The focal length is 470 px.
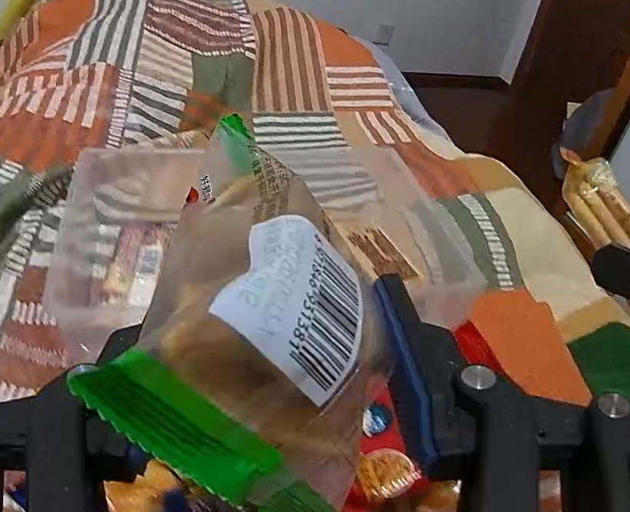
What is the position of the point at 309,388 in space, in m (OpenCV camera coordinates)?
(-0.001, 0.023, 0.079)

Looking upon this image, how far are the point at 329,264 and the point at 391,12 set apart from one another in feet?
6.611

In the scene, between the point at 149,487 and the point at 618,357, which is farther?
the point at 618,357

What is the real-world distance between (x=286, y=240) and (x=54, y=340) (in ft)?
0.864

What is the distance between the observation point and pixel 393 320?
104mm

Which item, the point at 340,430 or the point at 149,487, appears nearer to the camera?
the point at 340,430

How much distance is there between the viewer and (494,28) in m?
2.079

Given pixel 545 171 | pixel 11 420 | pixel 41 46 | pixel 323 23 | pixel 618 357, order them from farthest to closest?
pixel 545 171 > pixel 323 23 > pixel 41 46 > pixel 618 357 > pixel 11 420

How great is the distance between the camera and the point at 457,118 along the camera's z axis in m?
2.040

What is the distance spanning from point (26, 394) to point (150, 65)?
48.4 centimetres

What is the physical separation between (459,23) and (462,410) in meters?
2.300

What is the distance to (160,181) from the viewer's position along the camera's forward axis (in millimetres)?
346

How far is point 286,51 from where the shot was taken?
73.9 centimetres

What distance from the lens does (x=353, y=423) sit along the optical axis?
0.309ft

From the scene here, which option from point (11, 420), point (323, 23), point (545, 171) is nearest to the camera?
point (11, 420)

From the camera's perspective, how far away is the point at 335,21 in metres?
1.732

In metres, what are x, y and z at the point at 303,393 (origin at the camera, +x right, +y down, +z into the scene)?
(-0.002, 0.023, 0.078)

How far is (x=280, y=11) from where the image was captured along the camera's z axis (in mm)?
789

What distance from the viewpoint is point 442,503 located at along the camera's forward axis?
217 mm

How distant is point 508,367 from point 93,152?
1.146 ft

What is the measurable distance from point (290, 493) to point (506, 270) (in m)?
0.376

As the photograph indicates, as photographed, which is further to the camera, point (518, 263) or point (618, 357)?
point (518, 263)

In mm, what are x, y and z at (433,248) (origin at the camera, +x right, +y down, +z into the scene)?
(93, -4, 363)
